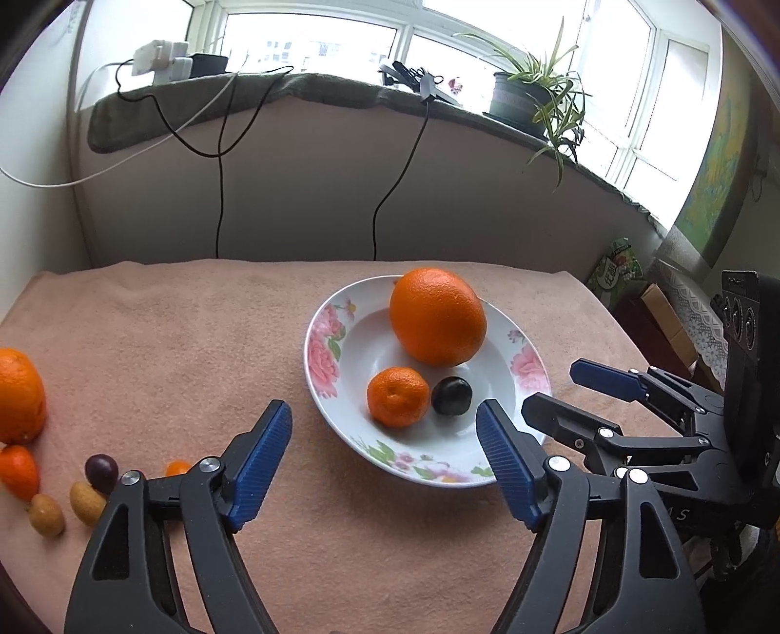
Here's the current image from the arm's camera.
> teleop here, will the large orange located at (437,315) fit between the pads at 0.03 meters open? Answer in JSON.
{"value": false}
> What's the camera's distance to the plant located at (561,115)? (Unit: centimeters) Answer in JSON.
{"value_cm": 31.6}
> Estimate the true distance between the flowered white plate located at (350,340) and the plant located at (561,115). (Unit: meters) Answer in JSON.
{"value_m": 0.459}
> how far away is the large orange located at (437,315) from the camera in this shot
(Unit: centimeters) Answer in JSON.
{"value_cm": 18.9}
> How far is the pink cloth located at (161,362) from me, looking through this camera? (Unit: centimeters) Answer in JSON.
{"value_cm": 17.3}
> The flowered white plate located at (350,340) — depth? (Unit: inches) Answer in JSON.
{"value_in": 8.4}
